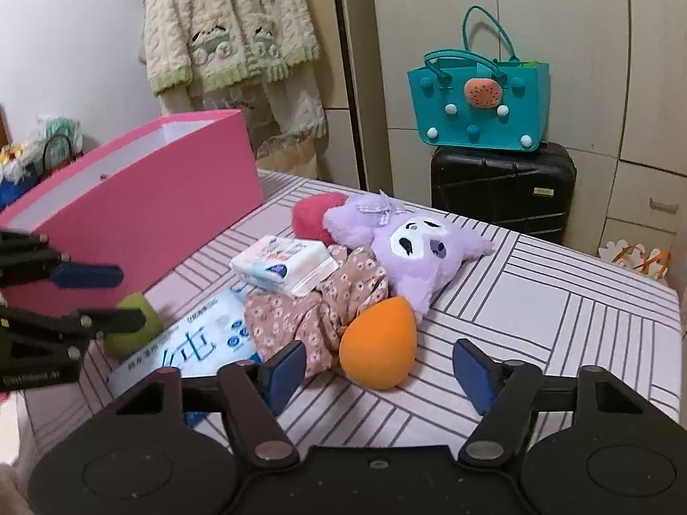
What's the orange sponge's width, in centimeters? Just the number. 3.9
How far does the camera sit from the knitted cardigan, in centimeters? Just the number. 76.1
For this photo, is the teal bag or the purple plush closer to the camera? purple plush
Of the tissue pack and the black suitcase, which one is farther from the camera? black suitcase
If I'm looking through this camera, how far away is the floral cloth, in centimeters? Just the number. 19.9
